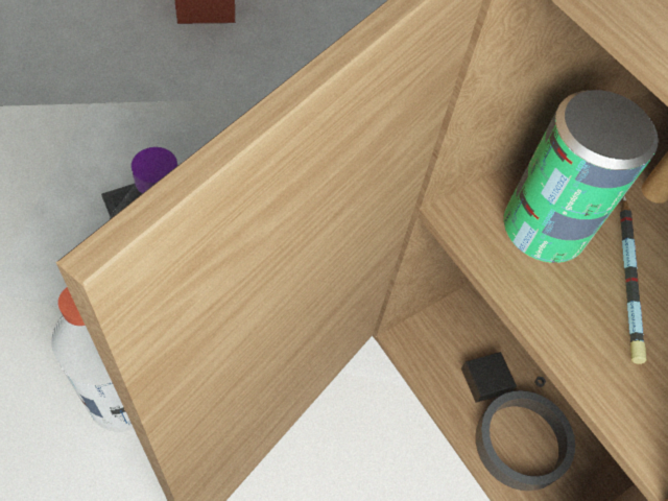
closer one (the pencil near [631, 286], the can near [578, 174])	can
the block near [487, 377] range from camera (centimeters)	71.8
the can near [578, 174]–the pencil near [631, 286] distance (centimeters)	12.2
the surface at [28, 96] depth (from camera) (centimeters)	184.6
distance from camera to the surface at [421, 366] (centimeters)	74.0
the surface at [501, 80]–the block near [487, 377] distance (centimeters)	35.0
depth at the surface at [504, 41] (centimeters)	42.7
